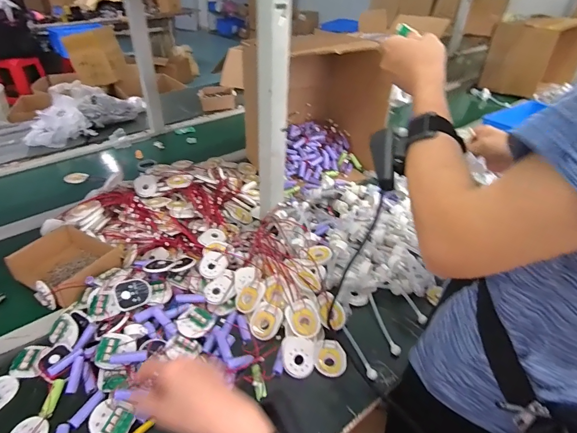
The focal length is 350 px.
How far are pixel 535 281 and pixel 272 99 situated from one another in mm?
484

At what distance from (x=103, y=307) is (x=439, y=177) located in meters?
0.526

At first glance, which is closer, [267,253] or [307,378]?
[307,378]

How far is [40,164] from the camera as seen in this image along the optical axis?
1.097 m

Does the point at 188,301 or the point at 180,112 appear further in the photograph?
the point at 180,112

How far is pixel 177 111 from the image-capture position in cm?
178.0

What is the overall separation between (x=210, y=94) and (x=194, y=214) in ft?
2.967

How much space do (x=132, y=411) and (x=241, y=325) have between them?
0.196 metres

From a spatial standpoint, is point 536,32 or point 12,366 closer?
point 12,366

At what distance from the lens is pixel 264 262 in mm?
646

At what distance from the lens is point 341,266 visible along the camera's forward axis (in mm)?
657

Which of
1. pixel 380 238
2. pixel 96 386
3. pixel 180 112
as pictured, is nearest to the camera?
pixel 96 386

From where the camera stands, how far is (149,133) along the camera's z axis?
1.235 meters

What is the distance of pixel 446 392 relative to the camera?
443 mm

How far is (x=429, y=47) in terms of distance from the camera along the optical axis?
429 millimetres

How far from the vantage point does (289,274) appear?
0.606 metres

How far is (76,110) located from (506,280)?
4.381ft

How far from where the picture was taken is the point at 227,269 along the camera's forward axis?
663mm

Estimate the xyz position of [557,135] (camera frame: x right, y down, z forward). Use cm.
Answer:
(16.8, -5.1, 23.6)

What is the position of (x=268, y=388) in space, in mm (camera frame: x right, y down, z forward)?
(-29, 240, 491)

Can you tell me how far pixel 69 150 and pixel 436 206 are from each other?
47.40 inches

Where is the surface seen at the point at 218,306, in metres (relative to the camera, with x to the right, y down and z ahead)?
(-0.123, 0.157, 0.609)

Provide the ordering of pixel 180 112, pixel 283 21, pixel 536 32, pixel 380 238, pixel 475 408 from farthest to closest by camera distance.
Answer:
pixel 180 112 → pixel 536 32 → pixel 380 238 → pixel 283 21 → pixel 475 408
